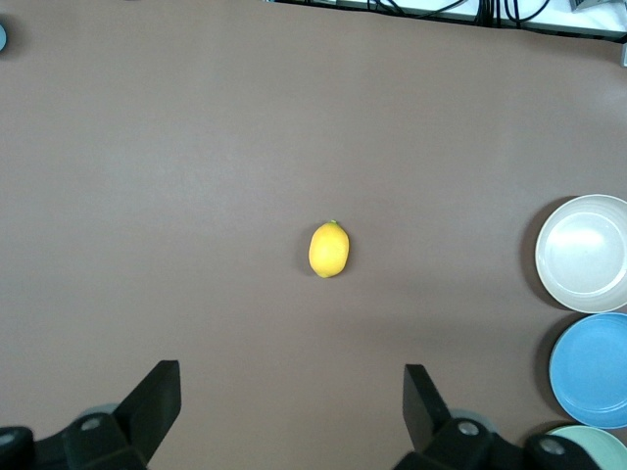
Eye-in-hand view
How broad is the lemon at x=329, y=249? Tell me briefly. My estimate is 6.2 cm.
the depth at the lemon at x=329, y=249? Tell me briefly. Maybe 59.3 cm.
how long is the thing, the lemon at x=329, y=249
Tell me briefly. Best guess, 9.3 cm.
